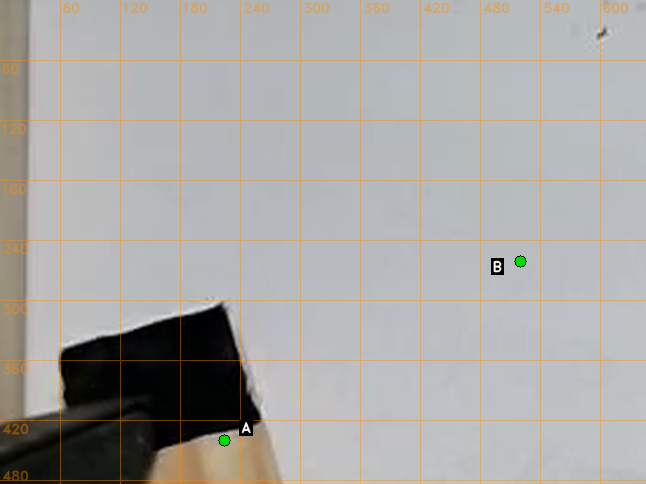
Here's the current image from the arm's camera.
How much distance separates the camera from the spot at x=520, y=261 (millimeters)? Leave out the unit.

121

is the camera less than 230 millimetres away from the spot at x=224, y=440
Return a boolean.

true

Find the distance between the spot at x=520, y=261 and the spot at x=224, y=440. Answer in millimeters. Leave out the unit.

57

